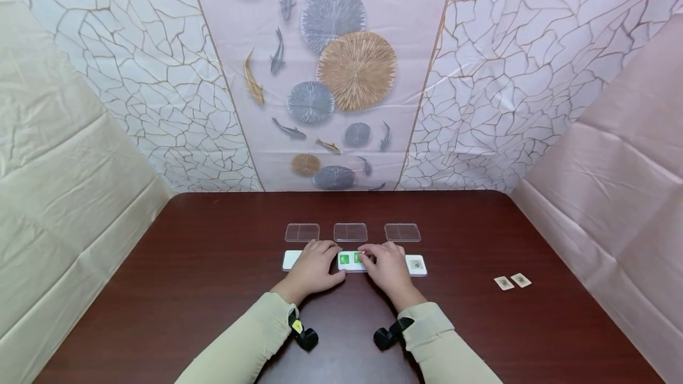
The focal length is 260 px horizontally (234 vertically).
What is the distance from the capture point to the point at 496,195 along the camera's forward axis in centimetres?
78.1

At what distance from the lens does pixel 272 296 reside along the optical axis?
1.499 feet

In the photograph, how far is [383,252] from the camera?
510 mm

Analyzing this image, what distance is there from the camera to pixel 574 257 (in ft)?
1.815

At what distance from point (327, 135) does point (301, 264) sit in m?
0.320

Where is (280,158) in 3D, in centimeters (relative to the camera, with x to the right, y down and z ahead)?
(-14.4, -9.4, 66.4)

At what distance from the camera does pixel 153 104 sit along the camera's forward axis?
0.546 metres

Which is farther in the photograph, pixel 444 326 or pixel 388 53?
pixel 388 53

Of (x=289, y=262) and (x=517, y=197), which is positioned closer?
(x=289, y=262)

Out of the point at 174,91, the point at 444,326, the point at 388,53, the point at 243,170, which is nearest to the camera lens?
the point at 444,326

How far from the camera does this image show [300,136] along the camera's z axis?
1.979ft

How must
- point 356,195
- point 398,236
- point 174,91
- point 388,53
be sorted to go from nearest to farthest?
point 388,53
point 174,91
point 398,236
point 356,195

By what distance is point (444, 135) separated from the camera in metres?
0.594

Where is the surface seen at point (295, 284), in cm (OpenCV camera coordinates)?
(-7.5, 19.2, 48.0)

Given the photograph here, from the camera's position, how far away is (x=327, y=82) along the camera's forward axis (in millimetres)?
505

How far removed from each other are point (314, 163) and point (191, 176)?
1.170 ft

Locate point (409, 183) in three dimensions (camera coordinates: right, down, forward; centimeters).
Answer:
(21.0, -2.6, 73.1)

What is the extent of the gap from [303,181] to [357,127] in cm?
24.2

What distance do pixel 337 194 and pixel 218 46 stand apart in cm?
50.0

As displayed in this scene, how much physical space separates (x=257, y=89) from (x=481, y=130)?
50.3cm

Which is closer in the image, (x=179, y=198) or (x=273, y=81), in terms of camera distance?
(x=273, y=81)

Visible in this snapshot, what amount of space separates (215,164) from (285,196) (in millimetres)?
217

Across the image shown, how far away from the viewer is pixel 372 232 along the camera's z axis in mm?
656
